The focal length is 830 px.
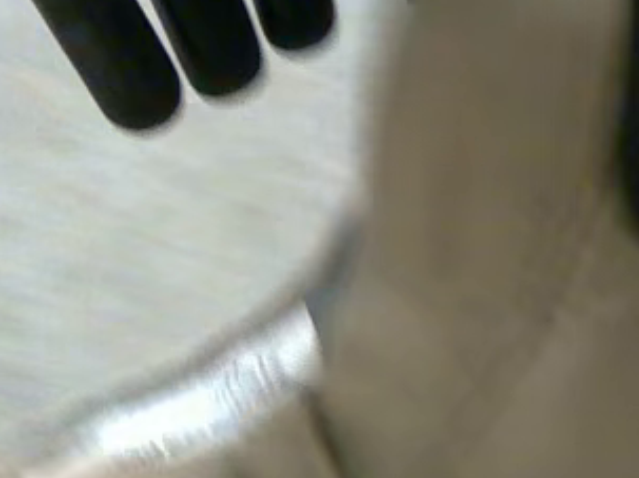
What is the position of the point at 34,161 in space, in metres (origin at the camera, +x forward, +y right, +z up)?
(0.615, -0.207, 0.058)

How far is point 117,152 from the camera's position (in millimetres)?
660

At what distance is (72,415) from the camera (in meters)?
0.576

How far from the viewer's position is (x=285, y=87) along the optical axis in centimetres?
79.6

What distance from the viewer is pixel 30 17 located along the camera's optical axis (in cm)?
64.5

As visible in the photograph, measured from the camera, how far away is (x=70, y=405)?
0.577m

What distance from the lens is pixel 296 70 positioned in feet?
2.662

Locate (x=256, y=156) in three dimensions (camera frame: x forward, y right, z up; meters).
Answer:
(0.749, -0.056, 0.075)

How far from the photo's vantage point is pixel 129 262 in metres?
0.639

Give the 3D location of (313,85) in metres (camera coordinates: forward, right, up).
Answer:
(0.817, -0.006, 0.154)

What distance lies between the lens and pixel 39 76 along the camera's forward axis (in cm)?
63.7

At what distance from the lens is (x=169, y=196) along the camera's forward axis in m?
0.679
